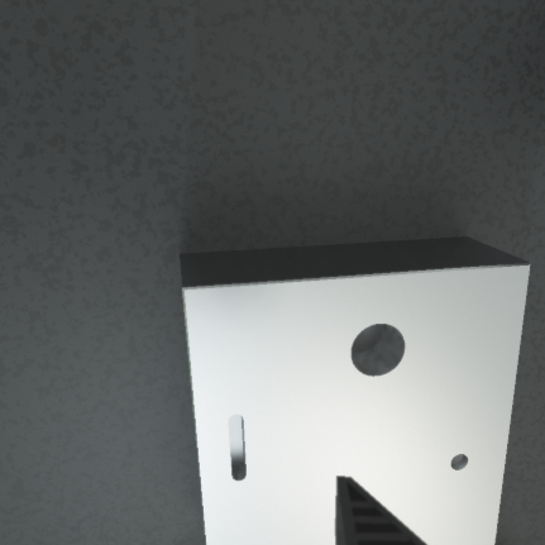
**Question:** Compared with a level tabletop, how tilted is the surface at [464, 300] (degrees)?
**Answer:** roughly 0°

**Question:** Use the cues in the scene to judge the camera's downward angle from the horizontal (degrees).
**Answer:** roughly 73°

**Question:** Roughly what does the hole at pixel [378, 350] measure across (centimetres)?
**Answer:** roughly 1.6cm

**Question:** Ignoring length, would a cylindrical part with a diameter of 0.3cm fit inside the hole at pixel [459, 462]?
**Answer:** yes

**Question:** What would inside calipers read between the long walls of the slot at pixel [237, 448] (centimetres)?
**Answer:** roughly 0.4cm

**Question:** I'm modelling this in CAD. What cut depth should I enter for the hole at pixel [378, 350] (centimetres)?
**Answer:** roughly 1.7cm

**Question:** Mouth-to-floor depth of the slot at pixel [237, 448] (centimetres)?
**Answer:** roughly 0.8cm

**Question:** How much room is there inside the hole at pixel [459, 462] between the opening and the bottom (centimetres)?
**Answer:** roughly 0.3cm

